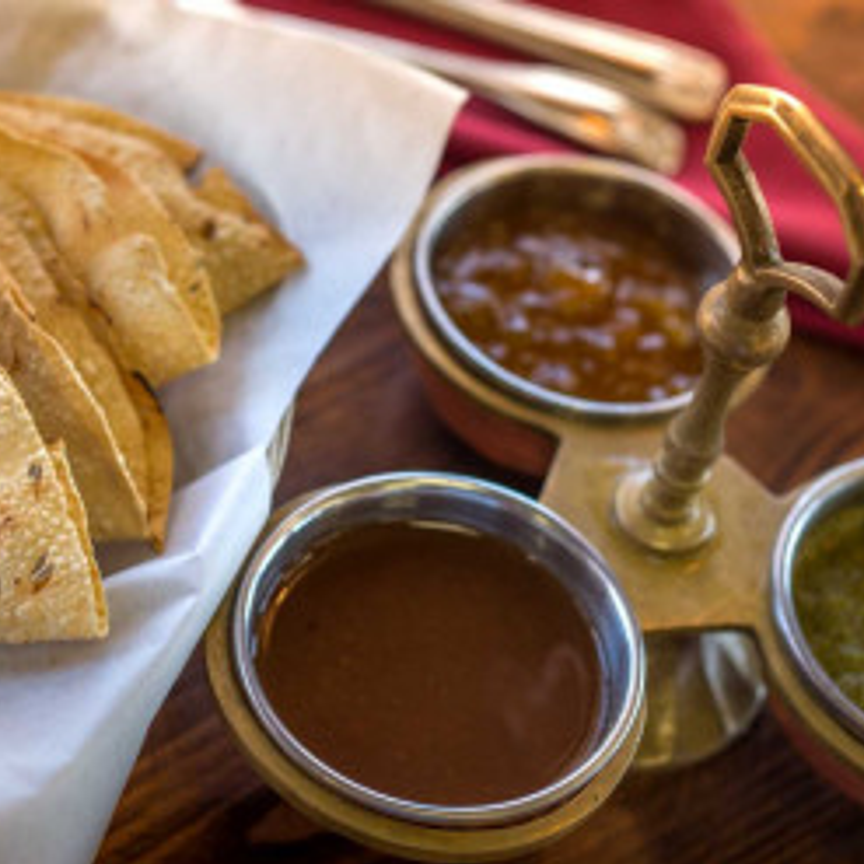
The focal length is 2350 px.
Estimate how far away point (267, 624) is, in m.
0.49
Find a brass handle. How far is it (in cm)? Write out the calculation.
Pixel: (750, 309)
Opposite edges: (659, 550), (820, 127)
Size in the image = √((820 - 659)² + (550 - 127)²) = 453 px
True size ≈ 8.7 cm
Distance from the camera = focal length × true size / size in the image = 2350 × 8.7 / 453 = 45.1 cm
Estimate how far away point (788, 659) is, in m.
0.49
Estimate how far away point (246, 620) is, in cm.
47.8
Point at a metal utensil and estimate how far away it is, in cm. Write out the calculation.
Pixel: (543, 99)
Opposite edges: (285, 19), (683, 148)
Size in the image = √((683 - 285)² + (148 - 19)²) = 418 px
True size ≈ 11.2 cm
Distance from the camera = focal length × true size / size in the image = 2350 × 11.2 / 418 = 63.0 cm
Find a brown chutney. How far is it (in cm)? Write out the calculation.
Pixel: (432, 666)
Opposite edges: (264, 617), (596, 715)
Size in the image = √((596 - 264)² + (715 - 617)²) = 346 px
True size ≈ 7.2 cm
Distance from the camera = focal length × true size / size in the image = 2350 × 7.2 / 346 = 48.9 cm
